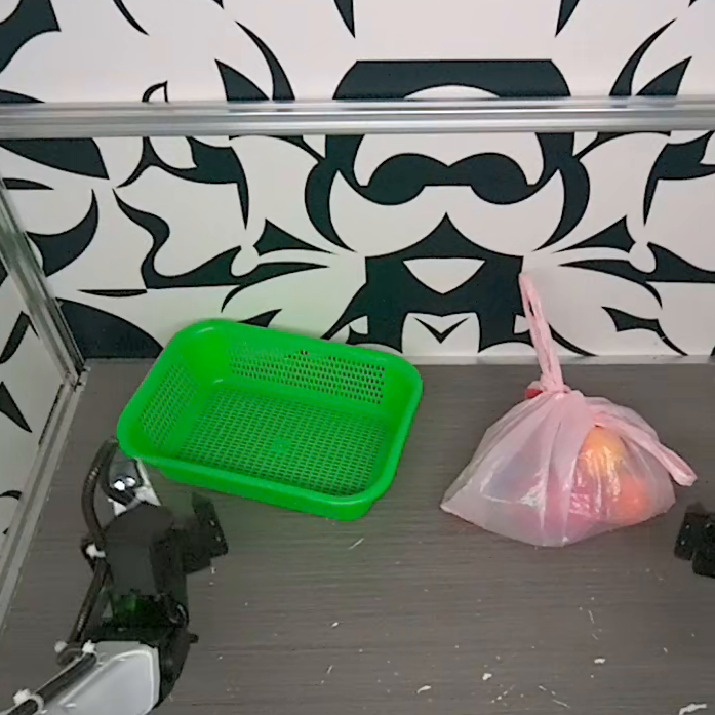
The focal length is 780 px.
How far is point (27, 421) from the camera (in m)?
1.170
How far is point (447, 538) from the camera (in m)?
1.028
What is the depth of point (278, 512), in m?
1.069
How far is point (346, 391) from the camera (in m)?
1.169
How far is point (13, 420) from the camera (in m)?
1.135
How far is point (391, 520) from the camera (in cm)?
103.2
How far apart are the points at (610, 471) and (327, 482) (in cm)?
38.5
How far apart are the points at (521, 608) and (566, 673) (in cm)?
9.4
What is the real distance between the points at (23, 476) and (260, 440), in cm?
36.7
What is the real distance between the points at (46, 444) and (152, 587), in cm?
63.2
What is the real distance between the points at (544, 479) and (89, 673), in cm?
58.8
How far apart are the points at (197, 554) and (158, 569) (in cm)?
13.2
